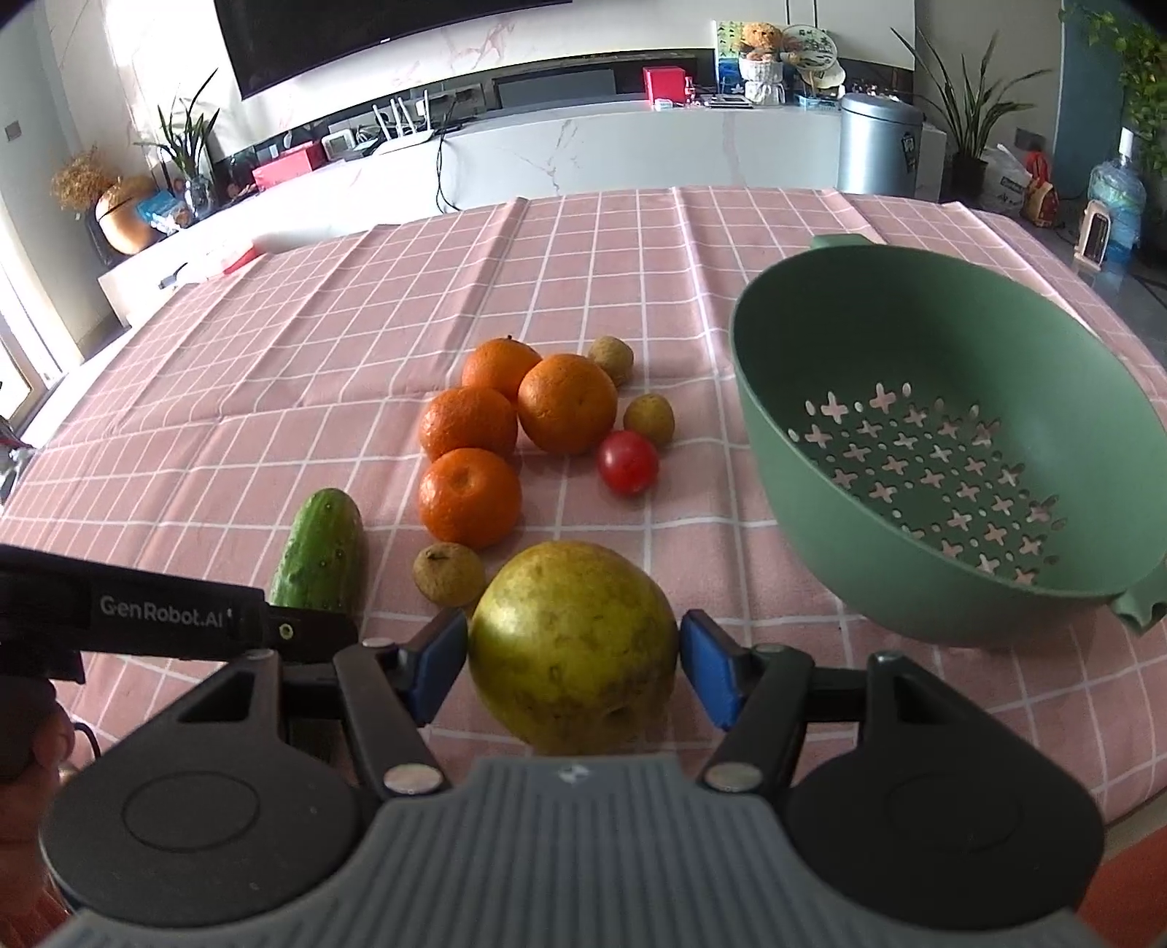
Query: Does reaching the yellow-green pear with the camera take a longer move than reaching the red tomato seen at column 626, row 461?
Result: no
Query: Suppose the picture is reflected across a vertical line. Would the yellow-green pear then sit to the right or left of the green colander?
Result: right
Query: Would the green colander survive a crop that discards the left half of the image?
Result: yes
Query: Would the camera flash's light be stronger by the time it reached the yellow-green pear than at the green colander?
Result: yes
